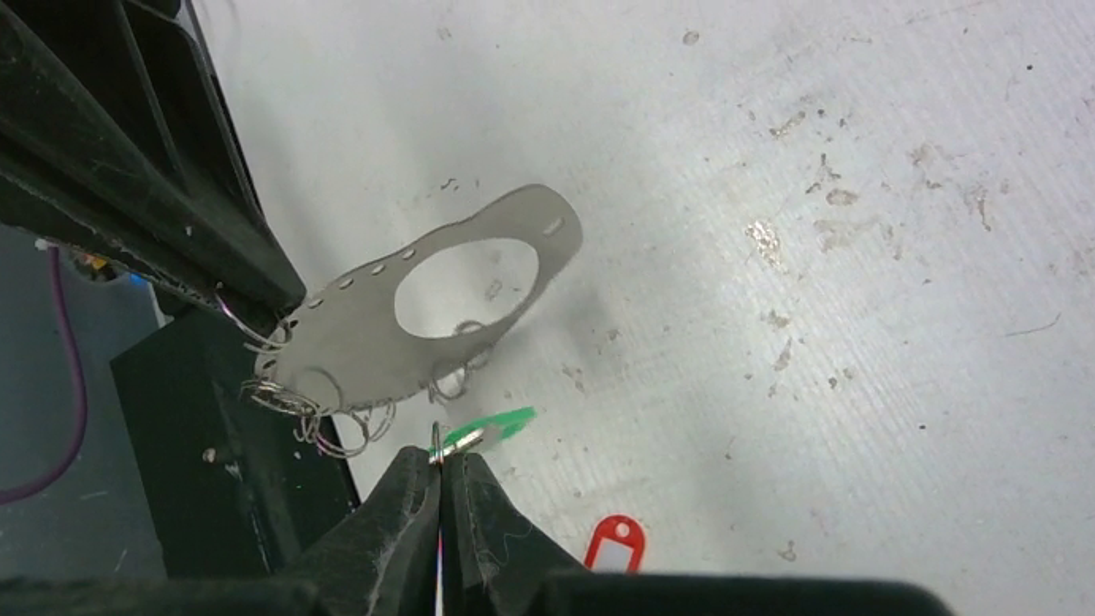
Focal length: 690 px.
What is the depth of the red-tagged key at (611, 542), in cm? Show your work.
Physical size: about 2.3 cm
Opposite edges: (589, 542), (643, 544)
Size in pixels = sqrt((643 - 589)^2 + (544 - 542)^2) = 54 px
Distance = focal length * physical size / size in pixels = 690 * 2.3 / 54 = 29.4 cm
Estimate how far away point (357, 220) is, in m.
0.374
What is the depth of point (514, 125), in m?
0.341
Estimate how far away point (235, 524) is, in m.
0.386
